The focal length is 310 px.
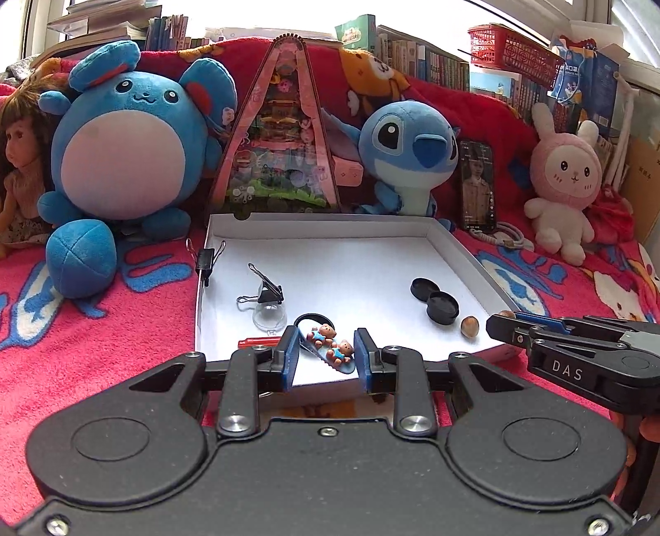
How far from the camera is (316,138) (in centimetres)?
33.5

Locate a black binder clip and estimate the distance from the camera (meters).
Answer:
(268, 291), 0.264 meters

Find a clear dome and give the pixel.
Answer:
(270, 316)

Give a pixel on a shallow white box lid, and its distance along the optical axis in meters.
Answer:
(322, 225), 0.379 meters

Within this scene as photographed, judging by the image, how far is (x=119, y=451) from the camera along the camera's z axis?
42mm

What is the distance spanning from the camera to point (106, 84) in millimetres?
232

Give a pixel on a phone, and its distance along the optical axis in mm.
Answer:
(477, 186), 491 mm

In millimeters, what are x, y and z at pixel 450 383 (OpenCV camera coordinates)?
(41, 42, 92)

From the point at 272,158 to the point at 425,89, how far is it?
0.300m

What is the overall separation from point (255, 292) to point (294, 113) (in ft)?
0.684

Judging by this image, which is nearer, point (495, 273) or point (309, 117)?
point (309, 117)

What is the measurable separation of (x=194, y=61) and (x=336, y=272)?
330 mm

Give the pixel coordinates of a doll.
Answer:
[19,165]

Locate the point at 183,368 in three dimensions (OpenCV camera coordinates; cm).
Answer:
(-4.6, 3.4, 8.6)

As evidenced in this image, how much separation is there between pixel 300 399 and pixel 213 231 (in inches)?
8.98

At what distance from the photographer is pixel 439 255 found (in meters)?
0.398

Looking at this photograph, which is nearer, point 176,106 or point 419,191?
point 176,106

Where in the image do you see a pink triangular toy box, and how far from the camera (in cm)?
[281, 136], 34.4 cm

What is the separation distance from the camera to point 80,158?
0.744 ft

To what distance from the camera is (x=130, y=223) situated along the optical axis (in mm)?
317

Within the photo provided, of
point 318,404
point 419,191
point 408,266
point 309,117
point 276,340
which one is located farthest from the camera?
point 419,191

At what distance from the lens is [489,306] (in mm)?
315

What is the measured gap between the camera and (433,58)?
1.501ft
